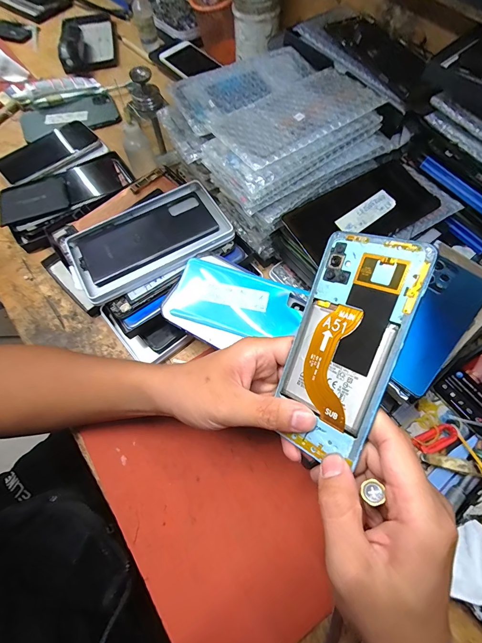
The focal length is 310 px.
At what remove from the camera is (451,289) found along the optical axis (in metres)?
0.333

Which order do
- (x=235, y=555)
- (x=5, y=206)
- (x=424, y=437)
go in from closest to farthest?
(x=235, y=555) → (x=424, y=437) → (x=5, y=206)

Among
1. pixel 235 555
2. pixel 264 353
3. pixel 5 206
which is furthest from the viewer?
pixel 5 206

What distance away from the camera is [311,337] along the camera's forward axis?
9.05 inches

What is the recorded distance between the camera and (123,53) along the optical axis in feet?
1.919

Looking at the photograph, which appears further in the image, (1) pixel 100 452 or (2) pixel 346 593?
(1) pixel 100 452

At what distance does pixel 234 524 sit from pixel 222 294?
224 millimetres

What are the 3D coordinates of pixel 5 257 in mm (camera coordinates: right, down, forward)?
(-308, -84, 409)

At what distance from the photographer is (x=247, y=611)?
26.0 centimetres

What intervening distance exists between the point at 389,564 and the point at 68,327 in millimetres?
369

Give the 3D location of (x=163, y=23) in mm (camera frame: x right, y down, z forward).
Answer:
(-144, -552, 581)

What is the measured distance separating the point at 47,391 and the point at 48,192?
0.289m

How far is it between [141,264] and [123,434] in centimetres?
18.6

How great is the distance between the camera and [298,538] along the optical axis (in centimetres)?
28.0

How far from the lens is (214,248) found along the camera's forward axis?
0.366m

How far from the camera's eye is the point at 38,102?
507mm

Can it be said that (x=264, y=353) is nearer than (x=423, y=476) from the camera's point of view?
No

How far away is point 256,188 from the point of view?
0.295 m

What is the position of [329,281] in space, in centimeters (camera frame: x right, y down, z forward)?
(6.4, -2.9, 22.8)

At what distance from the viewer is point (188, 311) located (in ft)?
1.121

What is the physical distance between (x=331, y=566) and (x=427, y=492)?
66 mm

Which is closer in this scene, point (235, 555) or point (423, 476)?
point (423, 476)

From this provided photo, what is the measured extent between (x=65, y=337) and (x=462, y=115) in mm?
476
